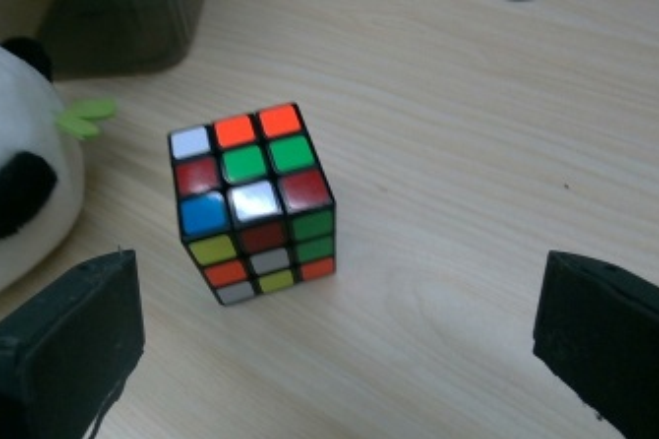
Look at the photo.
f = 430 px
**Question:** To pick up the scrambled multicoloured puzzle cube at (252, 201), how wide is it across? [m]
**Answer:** Roughly 0.055 m.

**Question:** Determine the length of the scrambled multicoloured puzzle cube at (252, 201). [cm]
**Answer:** Roughly 7.7 cm.

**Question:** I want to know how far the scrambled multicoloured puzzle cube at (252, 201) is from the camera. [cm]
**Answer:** Roughly 15.2 cm.

